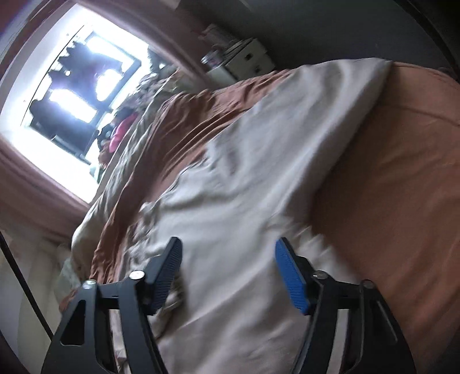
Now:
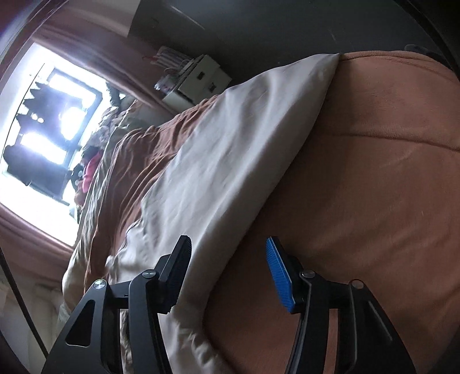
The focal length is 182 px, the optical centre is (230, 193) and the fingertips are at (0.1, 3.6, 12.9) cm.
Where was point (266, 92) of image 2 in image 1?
[340, 73]
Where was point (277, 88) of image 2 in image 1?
[350, 72]
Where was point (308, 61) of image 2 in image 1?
[371, 60]
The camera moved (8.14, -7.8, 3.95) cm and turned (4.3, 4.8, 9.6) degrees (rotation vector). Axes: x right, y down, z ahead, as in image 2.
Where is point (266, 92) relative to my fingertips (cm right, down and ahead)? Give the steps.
Match in image 1: (340, 73)
Lens distortion: too large to triangulate
Depth by eye ~ 17.4 cm
Right of the camera ~ 3.9 cm
Down from the camera ~ -11.1 cm
Offset = (right, down, depth) - fingertips = (3.9, -11.1, 17.4) - (0.1, 3.6, 12.9) = (3.8, -14.7, 4.5) cm
Would the fingertips close on that exact spot? no
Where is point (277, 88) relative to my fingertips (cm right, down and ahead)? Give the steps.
Match in image 1: (350, 72)
Lens distortion: too large to triangulate
Depth by eye ~ 15.9 cm
Right of the camera ~ 4.8 cm
Down from the camera ~ -10.7 cm
Offset = (right, down, depth) - fingertips = (4.8, -10.7, 15.9) - (0.1, 3.6, 12.9) = (4.7, -14.3, 3.0) cm
Would the fingertips close on that exact spot? no
